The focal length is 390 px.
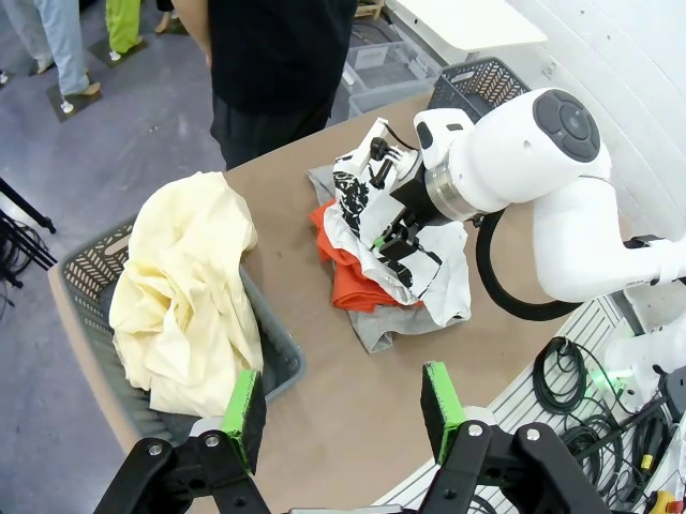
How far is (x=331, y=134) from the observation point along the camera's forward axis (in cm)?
74.2

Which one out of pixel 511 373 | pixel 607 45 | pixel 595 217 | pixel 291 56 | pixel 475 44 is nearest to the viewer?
pixel 595 217

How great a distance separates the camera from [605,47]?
1320 mm

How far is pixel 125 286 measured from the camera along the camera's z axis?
417 mm

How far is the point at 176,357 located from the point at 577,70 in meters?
2.065

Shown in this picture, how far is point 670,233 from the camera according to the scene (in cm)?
144.8

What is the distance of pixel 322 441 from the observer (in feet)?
1.711

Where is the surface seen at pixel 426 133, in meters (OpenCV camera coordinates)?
(0.090, -0.133, 0.391)

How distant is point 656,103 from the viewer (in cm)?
123.1

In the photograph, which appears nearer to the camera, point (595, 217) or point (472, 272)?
point (595, 217)

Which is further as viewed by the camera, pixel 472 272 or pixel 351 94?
pixel 351 94

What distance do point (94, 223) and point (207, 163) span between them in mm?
583

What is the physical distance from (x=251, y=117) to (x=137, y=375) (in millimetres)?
653

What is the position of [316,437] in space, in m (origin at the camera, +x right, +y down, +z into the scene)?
(-0.035, 0.262, 0.523)

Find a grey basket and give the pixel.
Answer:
(281, 369)

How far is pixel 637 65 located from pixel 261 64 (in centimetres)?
166.9

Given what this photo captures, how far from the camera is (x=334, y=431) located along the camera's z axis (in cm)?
53.1

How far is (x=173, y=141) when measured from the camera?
167.7 centimetres
